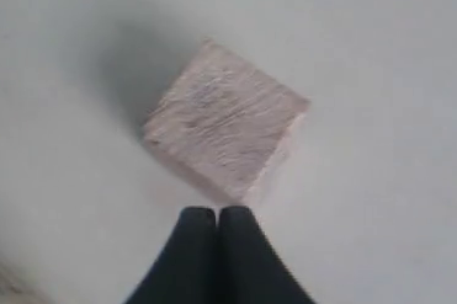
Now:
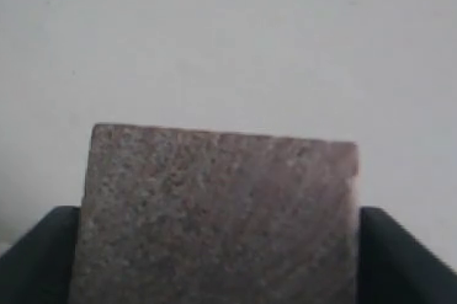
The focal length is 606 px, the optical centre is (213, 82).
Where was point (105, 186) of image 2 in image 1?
moved
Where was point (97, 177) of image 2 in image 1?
moved
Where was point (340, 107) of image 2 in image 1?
[310, 66]
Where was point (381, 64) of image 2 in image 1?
[359, 17]
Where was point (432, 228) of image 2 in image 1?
[422, 205]
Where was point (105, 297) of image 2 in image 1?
moved
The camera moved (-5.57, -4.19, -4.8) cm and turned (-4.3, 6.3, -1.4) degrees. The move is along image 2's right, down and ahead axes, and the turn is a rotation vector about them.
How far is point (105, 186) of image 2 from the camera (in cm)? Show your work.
Same point in image 1: it moved, so can't triangulate
Depth by eye ≈ 10.5 cm
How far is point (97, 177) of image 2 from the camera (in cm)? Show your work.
Same point in image 1: it moved, so can't triangulate
Depth by eye ≈ 10.5 cm
